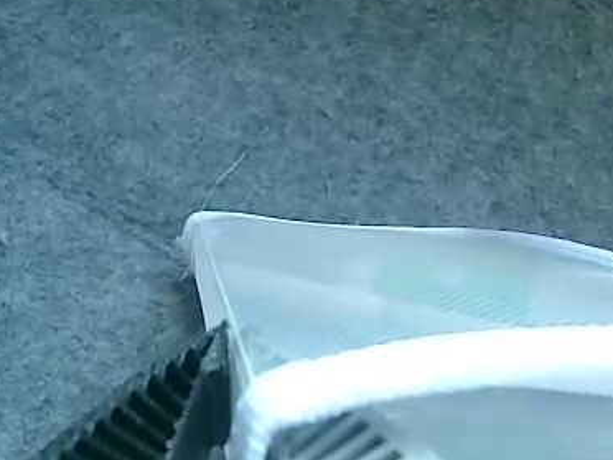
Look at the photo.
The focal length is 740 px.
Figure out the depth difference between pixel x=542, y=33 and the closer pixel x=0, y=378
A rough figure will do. 4 inches
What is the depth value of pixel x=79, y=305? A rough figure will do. 12 inches
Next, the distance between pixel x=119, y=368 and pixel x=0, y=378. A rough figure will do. 2 inches
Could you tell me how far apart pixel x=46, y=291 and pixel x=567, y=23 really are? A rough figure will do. 11 inches
